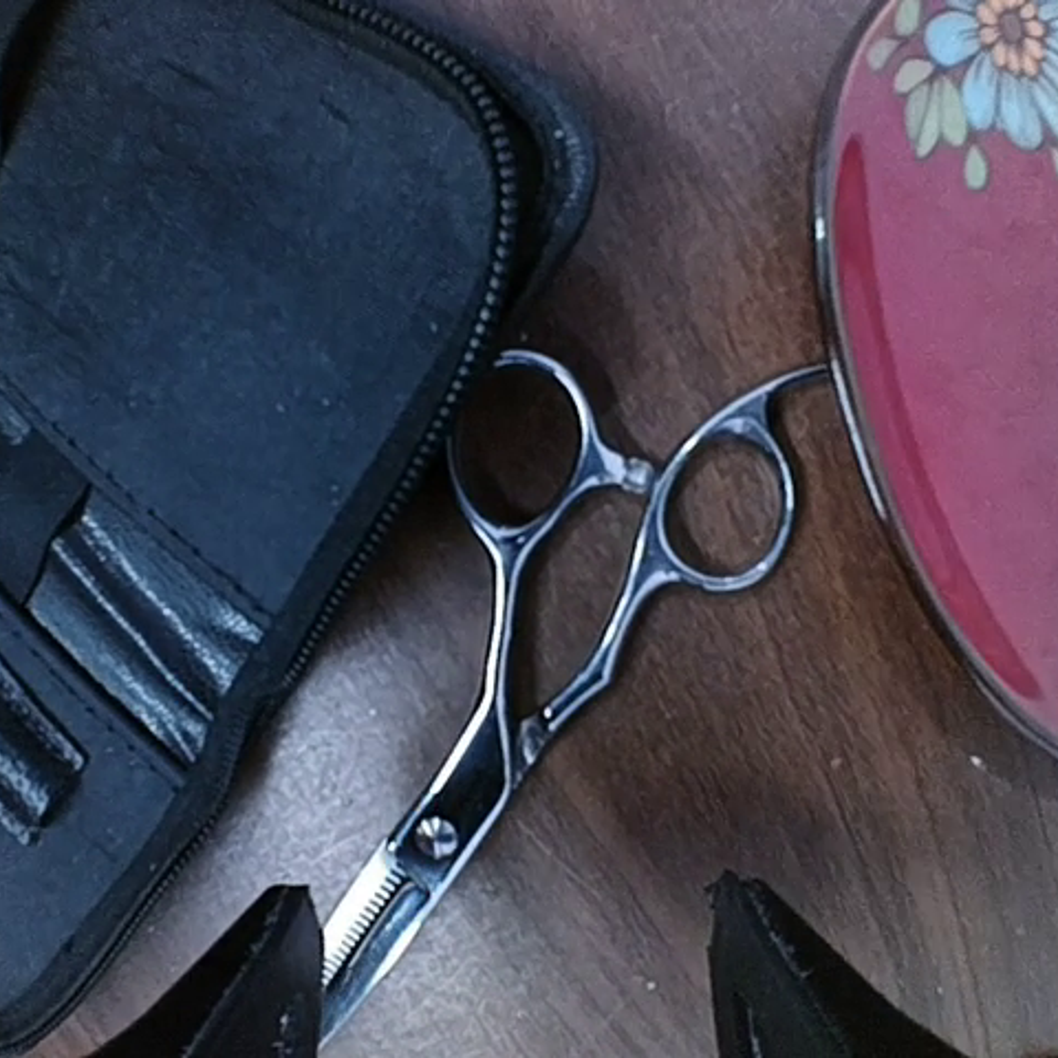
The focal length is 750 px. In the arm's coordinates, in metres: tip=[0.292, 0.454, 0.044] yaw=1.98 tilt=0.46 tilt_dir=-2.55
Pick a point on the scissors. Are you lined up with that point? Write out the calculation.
Scissors: at (411, 871)
Where the gripper would land: (527, 855)
Gap right in the picture: about -0.020 m
Gap up in the picture: about -0.003 m
Picture right, in the arm's axes = (cos(yaw), sin(yaw)) = (cos(1.98), sin(1.98)) = (-0.398, 0.917)
Picture up, in the arm's axes = (-sin(yaw), cos(yaw)) = (-0.917, -0.398)
Move = gap right * picture right + gap up * picture up = -0.020 * (-0.398, 0.917) + (-0.003) * (-0.917, -0.398) = (0.011, -0.017) m
New position = tip + move = (0.292, 0.454) + (0.011, -0.017) = (0.303, 0.437) m
Length of the move = sqrt(0.011^2 + (-0.017)^2) = 0.02025 m
Lined up (within 0.02 m)? 0.02025 >= 0.02, so no
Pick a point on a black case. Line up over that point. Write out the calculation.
Black case: at (155, 276)
Where the gripper would land: (527, 855)
Gap right in the picture: about -0.053 m
Gap up in the picture: about 0.093 m
Picture right, in the arm's axes = (cos(yaw), sin(yaw)) = (cos(1.98), sin(1.98)) = (-0.398, 0.917)
Picture up, in the arm's axes = (-sin(yaw), cos(yaw)) = (-0.917, -0.398)
Move = gap right * picture right + gap up * picture up = -0.053 * (-0.398, 0.917) + 0.093 * (-0.917, -0.398) = (-0.064, -0.086) m
New position = tip + move = (0.292, 0.454) + (-0.064, -0.086) = (0.228, 0.368) m
Length of the move = sqrt((-0.064)^2 + (-0.086)^2) = 0.107 m
Lined up before the move (within 0.02 m)? 0.107 >= 0.02, so no
